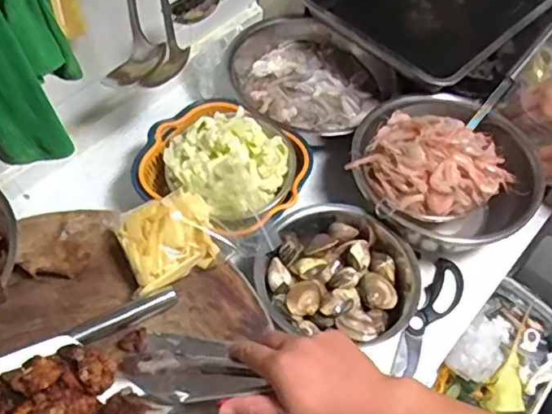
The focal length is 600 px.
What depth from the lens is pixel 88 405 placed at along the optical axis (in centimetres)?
58.6

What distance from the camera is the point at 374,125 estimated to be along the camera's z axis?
2.755 ft

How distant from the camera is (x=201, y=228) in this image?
705 mm

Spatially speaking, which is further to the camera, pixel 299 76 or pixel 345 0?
pixel 345 0

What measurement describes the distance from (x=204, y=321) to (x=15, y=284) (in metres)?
0.222

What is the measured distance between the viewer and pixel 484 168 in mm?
759

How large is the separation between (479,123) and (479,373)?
0.352 metres

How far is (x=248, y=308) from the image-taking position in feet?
2.261

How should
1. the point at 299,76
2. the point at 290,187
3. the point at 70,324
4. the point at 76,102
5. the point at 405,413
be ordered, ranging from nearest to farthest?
1. the point at 405,413
2. the point at 70,324
3. the point at 290,187
4. the point at 76,102
5. the point at 299,76

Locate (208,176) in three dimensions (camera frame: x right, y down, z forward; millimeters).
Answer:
(-85, -39, 759)

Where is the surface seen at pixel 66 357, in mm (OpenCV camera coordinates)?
(-210, 151, 599)

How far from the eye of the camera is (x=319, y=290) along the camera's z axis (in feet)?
2.450

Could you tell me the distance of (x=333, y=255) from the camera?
2.621ft

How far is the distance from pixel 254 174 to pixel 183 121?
14.5 cm

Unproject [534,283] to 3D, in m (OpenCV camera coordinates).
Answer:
(1.025, 0.303, 2.384)

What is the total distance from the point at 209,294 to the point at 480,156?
376mm

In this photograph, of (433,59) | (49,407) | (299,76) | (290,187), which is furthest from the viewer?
(433,59)

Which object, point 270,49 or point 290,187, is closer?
point 290,187

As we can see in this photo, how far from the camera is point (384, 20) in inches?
46.13

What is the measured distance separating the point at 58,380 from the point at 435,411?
0.355 metres

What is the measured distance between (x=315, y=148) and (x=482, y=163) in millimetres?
258

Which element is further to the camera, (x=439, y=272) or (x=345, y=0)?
(x=345, y=0)

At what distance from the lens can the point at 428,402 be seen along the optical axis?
1.507 ft
